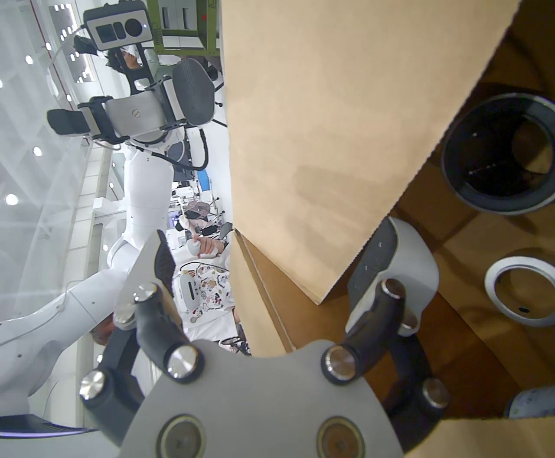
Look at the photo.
Q: Looking at this photo, what's the depth of the point at (115, 181)?
(A) 10.38 m (B) 5.68 m
A: (B)
Q: the depth at the point at (66, 205)?
(A) 7.16 m (B) 10.48 m (C) 3.34 m (D) 4.89 m
A: (D)
Q: What's the z-distance of the point at (95, 127) from the camera?
(A) 0.34 m (B) 0.20 m
A: (B)
Q: At what distance from the camera does the point at (207, 14) appear?
(A) 0.51 m (B) 0.34 m (C) 1.12 m (D) 0.76 m
A: (C)
Q: Give the depth of the point at (453, 316) relative to the camera.
(A) 0.25 m (B) 0.40 m (C) 0.62 m (D) 0.16 m
A: (D)
